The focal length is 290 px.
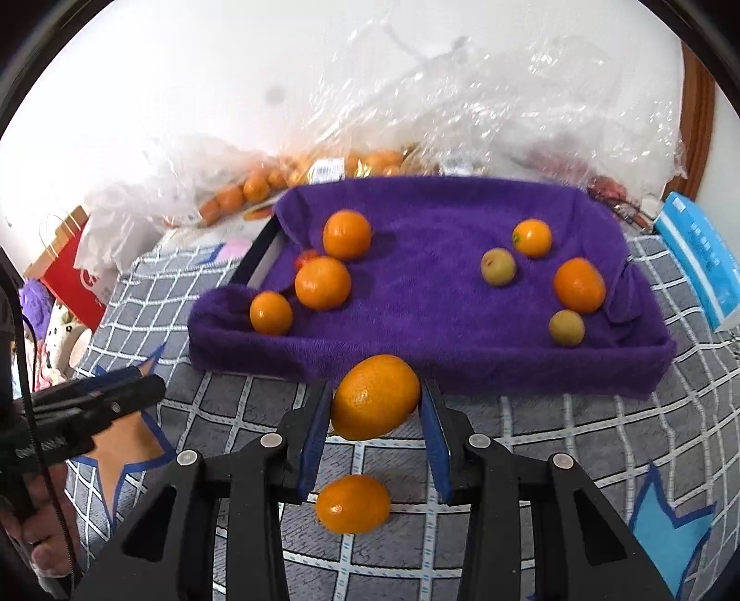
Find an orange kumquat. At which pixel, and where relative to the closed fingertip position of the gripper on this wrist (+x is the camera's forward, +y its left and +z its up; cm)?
(376, 396), offset (-3.0, 0.1, 0.7)

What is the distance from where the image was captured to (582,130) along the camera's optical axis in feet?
0.605

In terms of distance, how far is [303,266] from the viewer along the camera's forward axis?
20.5cm

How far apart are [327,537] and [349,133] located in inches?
15.77

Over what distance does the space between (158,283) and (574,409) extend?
0.435 metres

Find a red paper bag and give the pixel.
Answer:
(70,264)

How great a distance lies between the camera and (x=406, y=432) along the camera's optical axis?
0.501 ft

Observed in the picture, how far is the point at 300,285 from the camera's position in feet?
0.654

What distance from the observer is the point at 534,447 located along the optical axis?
13.1 cm

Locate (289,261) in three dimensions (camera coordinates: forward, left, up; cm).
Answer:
(24.9, 7.7, 4.9)

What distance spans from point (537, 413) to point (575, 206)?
0.216 meters

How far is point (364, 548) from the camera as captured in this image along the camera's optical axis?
0.111m

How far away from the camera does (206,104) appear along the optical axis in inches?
12.62

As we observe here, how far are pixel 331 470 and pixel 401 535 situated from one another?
54mm

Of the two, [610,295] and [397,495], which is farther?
[610,295]

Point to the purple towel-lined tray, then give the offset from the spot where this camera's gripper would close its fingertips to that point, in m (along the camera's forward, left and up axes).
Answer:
[426,356], offset (0.014, -0.025, 0.015)

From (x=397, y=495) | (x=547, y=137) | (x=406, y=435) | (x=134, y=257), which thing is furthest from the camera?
(x=134, y=257)

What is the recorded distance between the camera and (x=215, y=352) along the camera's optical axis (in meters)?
0.179

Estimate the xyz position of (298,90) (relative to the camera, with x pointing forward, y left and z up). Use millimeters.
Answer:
(317, 114, 335)

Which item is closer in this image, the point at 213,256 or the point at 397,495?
the point at 397,495

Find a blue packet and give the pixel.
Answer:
(699, 259)
